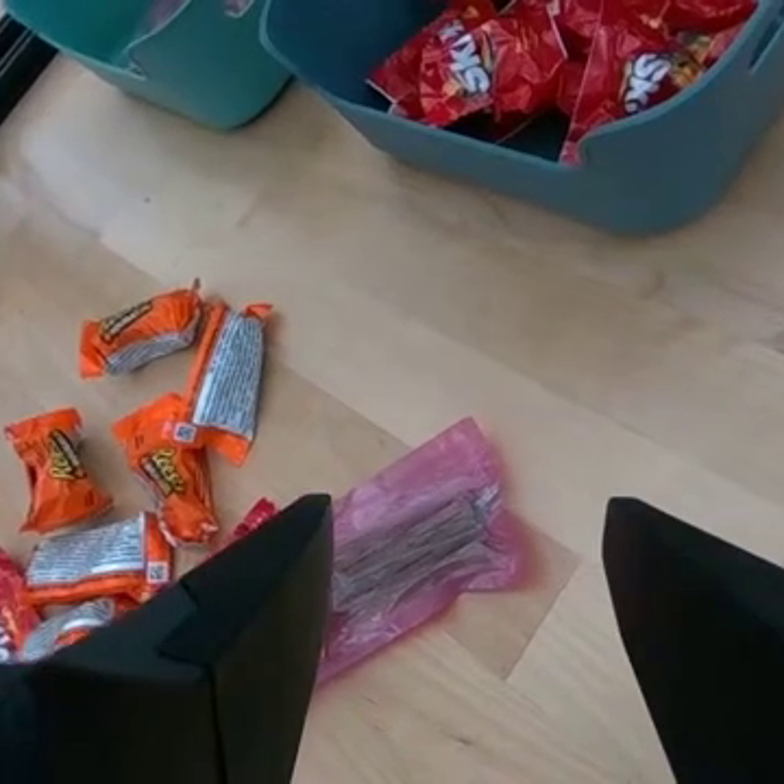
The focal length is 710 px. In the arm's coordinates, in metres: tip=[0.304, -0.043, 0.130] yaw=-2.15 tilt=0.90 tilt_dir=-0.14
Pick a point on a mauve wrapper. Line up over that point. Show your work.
Mauve wrapper: at (414, 541)
Going straight down, the gripper lands at: (648, 619)
Error right in the picture ~ -0.079 m
Error up in the picture ~ 0.031 m
Picture right, in the arm's axes = (cos(yaw), sin(yaw)) = (cos(-2.15), sin(-2.15)) = (-0.547, -0.837)
Picture up, in the arm's axes = (-sin(yaw), cos(yaw)) = (0.837, -0.547)
Move = error right * picture right + error up * picture up = -0.079 * (-0.547, -0.837) + 0.031 * (0.837, -0.547) = (0.069, 0.049) m
Goal = tip + move = (0.304, -0.043) + (0.069, 0.049) = (0.373, 0.006) m
Distance to move = sqrt(0.069**2 + 0.049**2) = 0.085 m
Lined up already (within 0.02 m)? 0.085 >= 0.02, so no
